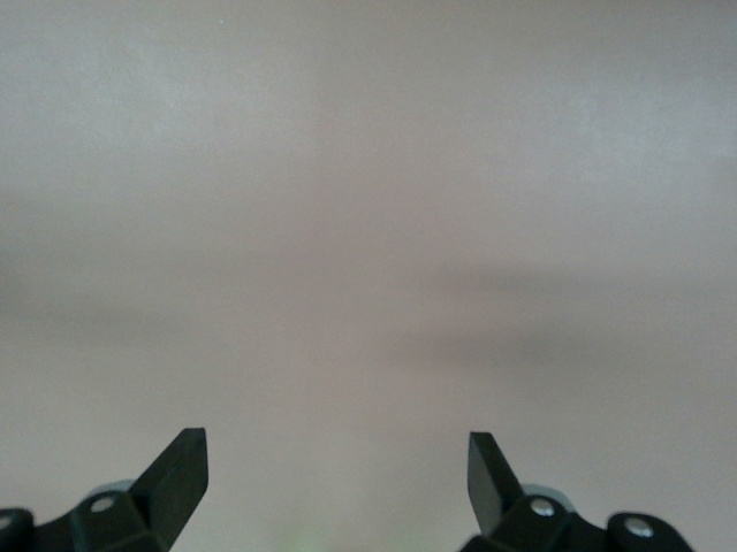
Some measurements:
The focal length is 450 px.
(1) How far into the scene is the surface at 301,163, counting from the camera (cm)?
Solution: 50.6 cm.
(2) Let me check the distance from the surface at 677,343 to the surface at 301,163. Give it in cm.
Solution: 52.9 cm.
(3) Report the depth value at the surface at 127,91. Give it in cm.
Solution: 48.1 cm.
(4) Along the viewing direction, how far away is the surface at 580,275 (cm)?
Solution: 54.8 cm.
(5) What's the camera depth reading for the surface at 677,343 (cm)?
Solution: 57.4 cm.
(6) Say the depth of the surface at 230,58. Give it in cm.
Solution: 47.7 cm.
